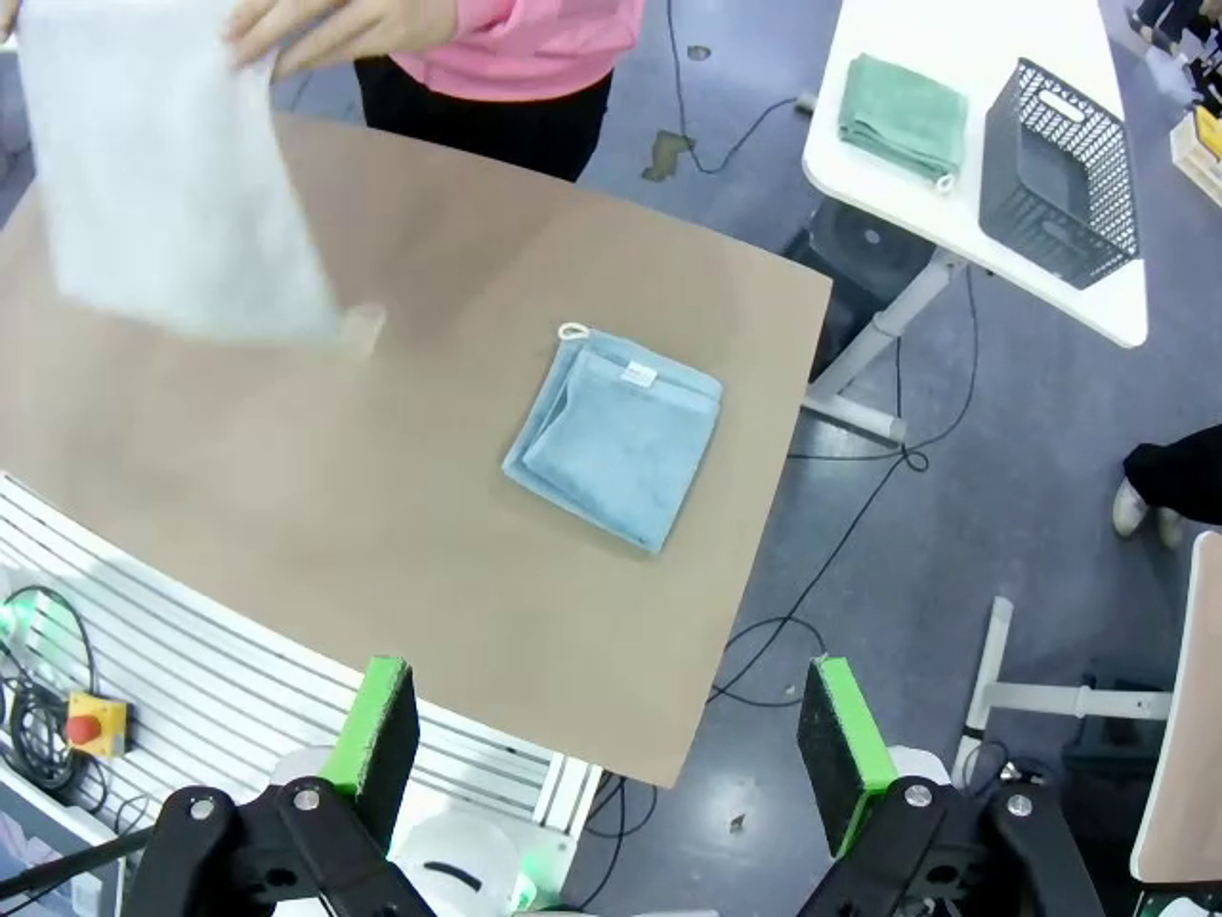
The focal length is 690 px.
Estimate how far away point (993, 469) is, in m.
1.701
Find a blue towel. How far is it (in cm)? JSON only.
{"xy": [613, 449], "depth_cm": 68.0}
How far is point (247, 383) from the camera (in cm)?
69.8
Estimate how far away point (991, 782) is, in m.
1.495
